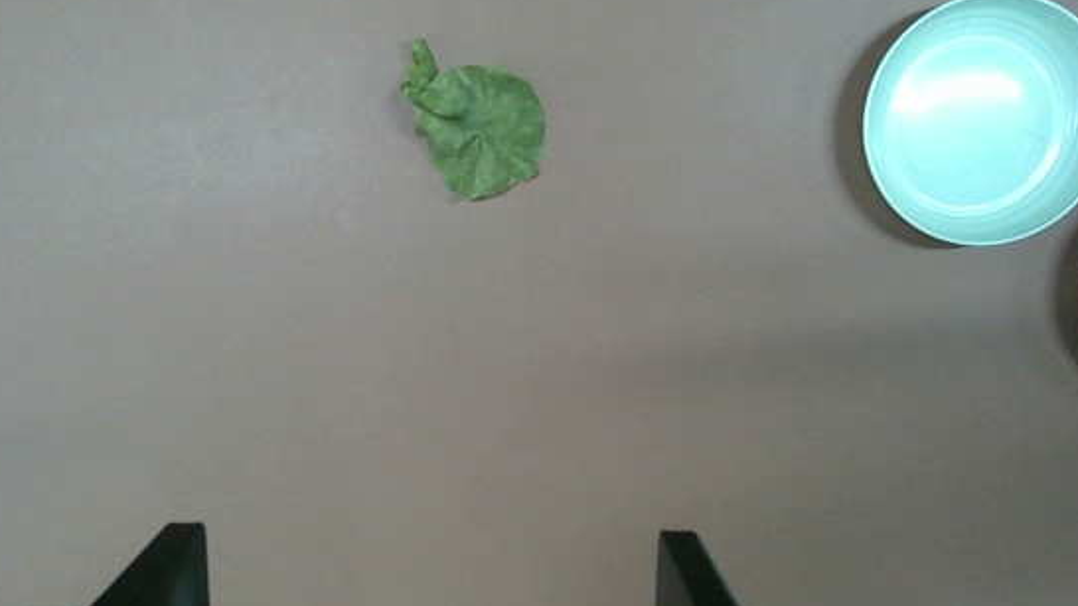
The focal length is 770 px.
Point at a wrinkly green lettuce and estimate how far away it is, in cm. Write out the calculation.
Location: (480, 129)
Edge pixels: (421, 136), (529, 82)
Span in pixels = √((529 - 421)² + (136 - 82)²) = 121 px
Physical span ≈ 9.8 cm
Depth = focal length × physical span / span in pixels = 770 × 9.8 / 121 = 62.4 cm
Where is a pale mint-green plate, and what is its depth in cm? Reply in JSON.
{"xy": [986, 113], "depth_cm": 62.0}
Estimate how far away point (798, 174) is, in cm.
63.5
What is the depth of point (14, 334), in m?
0.67
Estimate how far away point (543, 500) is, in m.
0.68
